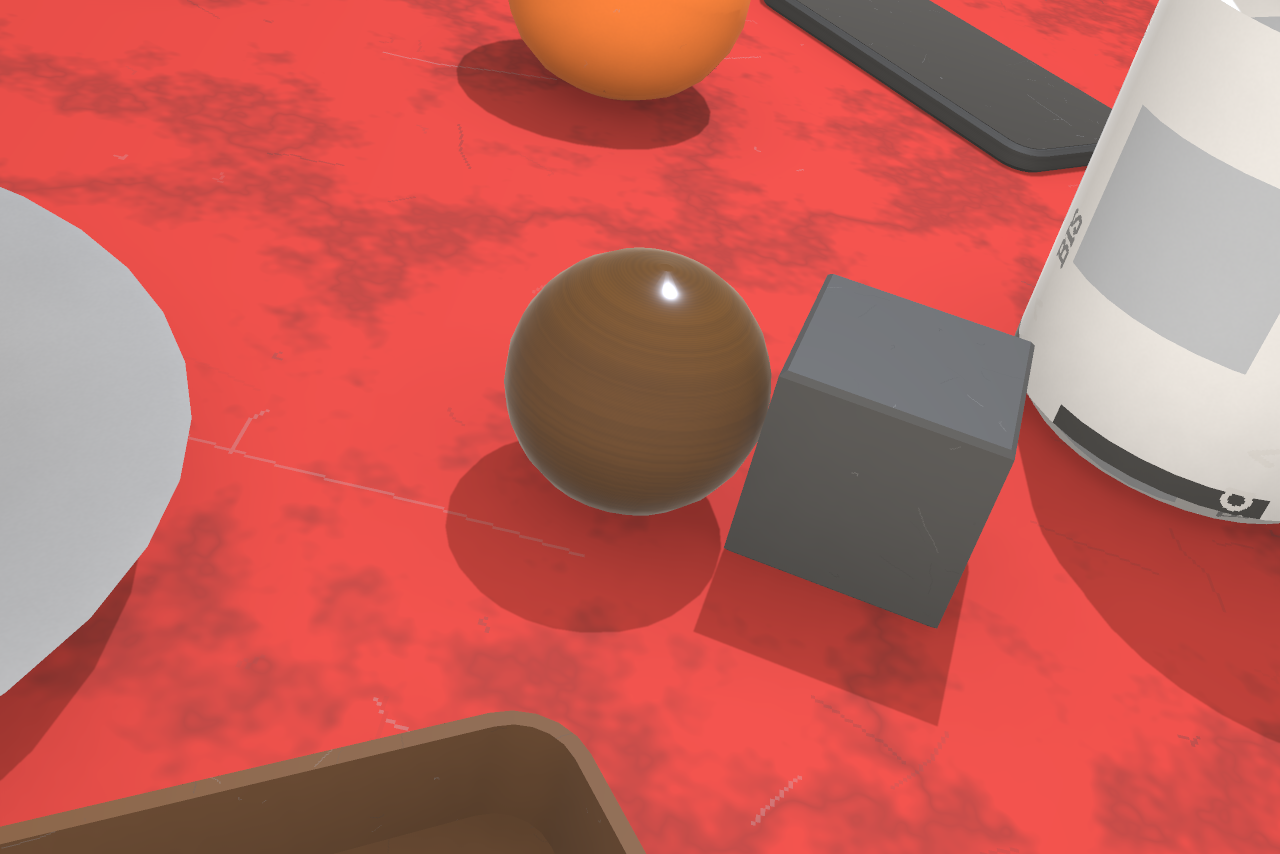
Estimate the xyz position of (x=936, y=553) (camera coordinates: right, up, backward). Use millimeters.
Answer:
(54, -23, -251)

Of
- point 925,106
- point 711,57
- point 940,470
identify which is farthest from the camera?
point 925,106

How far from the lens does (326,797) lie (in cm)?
18.4

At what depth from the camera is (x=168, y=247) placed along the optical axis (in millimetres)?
312

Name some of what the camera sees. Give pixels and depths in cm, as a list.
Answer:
- cube (883, 449): 24.4 cm

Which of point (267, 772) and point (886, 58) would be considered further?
point (886, 58)

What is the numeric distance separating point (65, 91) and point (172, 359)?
0.149 m

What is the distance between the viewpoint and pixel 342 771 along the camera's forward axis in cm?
18.2

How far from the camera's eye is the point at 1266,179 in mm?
267

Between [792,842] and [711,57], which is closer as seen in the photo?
[792,842]

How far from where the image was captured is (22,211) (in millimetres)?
280

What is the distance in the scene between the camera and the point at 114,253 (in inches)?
12.04

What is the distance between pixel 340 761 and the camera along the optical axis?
18.1cm

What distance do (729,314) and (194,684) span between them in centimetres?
10.9

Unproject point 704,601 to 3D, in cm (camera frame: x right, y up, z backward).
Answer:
(1.2, -3.2, -25.4)

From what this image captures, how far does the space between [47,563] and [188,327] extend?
9.0 cm

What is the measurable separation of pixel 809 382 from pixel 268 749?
0.108 m

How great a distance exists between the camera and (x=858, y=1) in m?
0.536
